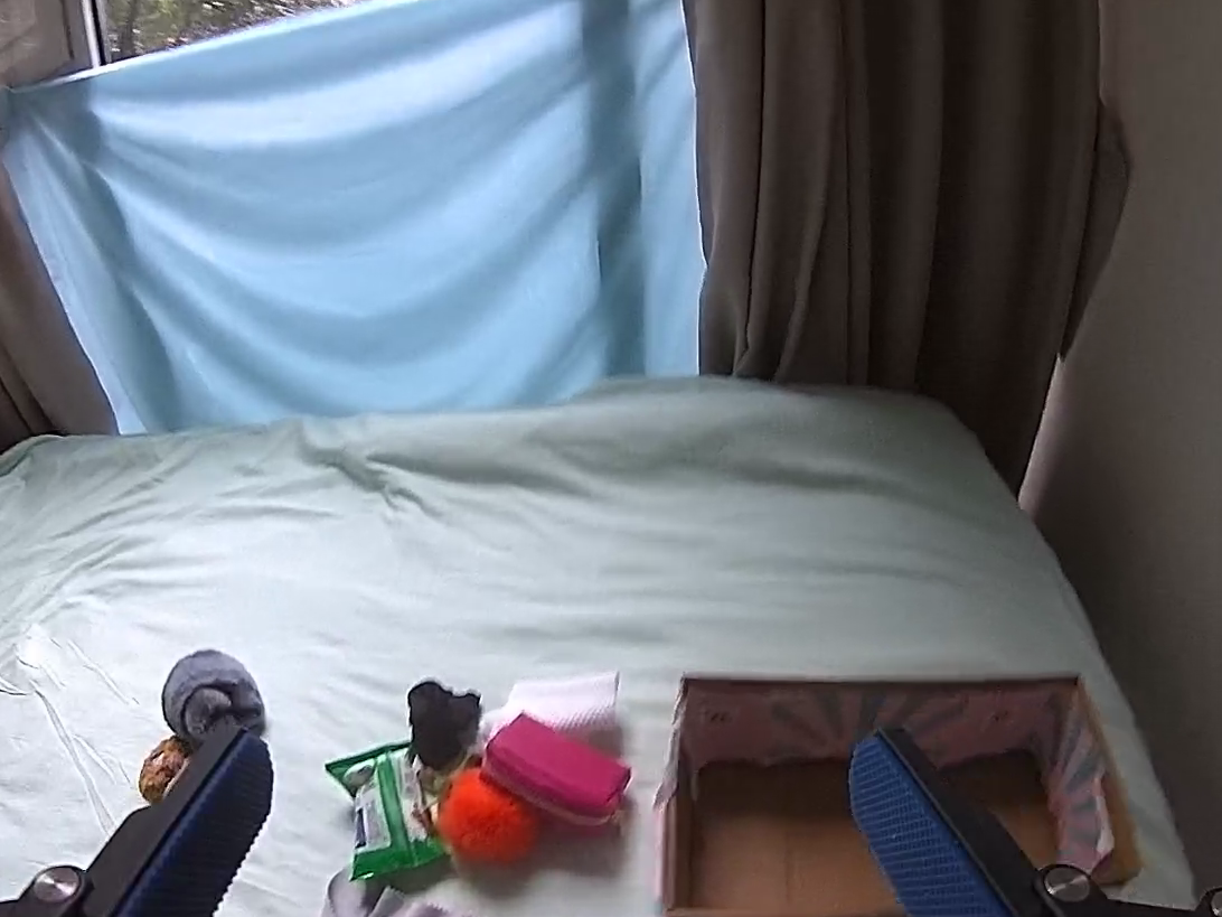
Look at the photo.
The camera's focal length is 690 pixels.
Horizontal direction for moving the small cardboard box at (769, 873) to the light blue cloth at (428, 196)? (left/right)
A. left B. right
A
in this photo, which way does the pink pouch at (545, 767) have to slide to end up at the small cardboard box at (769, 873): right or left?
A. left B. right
B
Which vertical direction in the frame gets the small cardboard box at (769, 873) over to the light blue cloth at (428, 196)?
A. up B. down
A
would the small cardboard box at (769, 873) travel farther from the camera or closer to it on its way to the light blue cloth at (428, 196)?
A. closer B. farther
B
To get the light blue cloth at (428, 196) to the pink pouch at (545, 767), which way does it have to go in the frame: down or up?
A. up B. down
B
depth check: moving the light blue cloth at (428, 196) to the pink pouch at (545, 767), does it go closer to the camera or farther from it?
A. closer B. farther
A
